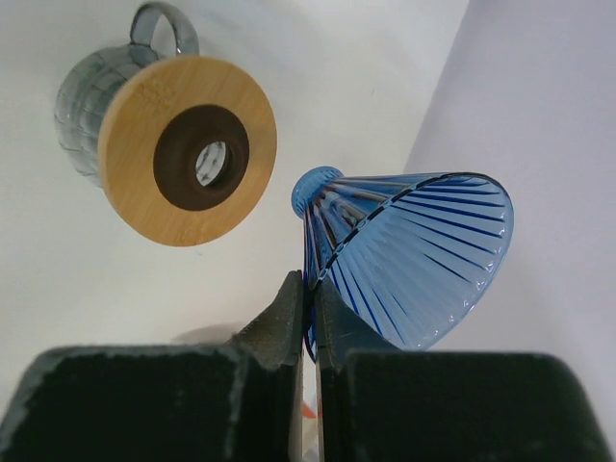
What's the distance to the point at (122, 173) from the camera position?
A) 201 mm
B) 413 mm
A
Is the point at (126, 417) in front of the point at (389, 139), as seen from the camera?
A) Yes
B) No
A
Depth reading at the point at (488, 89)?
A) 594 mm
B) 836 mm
A
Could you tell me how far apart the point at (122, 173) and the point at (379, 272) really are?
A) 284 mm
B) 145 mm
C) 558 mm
B
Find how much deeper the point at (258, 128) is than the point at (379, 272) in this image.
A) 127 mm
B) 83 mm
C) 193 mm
B
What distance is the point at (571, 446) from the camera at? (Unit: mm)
28 mm
